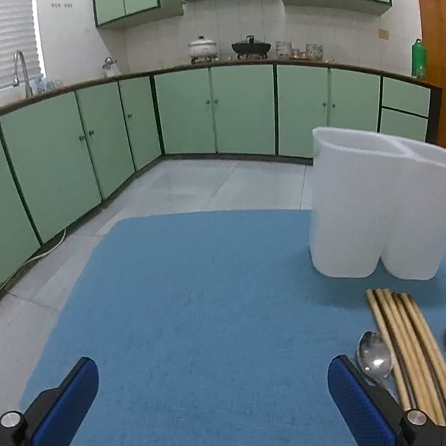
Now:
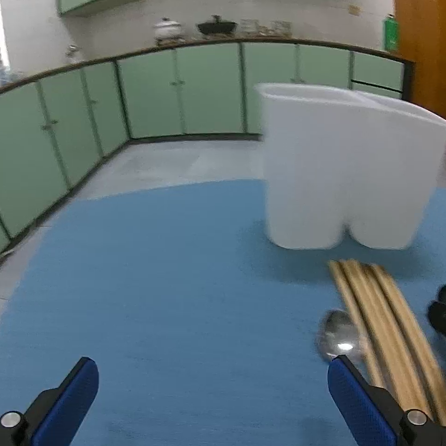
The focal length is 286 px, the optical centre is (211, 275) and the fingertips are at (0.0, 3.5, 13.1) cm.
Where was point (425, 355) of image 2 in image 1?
[442, 372]
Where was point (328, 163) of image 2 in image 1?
[368, 201]
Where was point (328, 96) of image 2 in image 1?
[371, 144]
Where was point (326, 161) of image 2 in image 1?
[367, 199]
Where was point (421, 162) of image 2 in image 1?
out of view
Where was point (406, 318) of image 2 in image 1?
[428, 340]
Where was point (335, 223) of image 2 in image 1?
[371, 256]
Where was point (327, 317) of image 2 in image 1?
[364, 336]
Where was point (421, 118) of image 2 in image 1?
out of view
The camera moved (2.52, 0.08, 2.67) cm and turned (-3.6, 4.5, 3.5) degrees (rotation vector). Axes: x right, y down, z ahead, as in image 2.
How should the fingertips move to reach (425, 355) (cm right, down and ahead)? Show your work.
Match in image 1: (442, 372)
Lens distortion: too large to triangulate
Estimated depth ≈ 13.3 cm
Right of the camera ≈ 13.0 cm
Down from the camera ≈ 4.8 cm
From the fingertips = (right, down, depth) − fingertips = (13.0, 4.8, 13.3) − (0.0, 3.5, 13.1) = (13.0, 1.3, 0.2) cm
Between the fingers? no
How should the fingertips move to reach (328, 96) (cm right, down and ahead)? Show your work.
Match in image 1: (371, 144)
Lens distortion: too large to triangulate
Estimated depth ≈ 17.5 cm
Right of the camera ≈ 9.0 cm
Down from the camera ≈ -13.8 cm
From the fingertips = (right, down, depth) − fingertips = (9.0, -13.8, 17.5) − (0.0, 3.5, 13.1) = (9.0, -17.3, 4.4) cm
Between the fingers? no
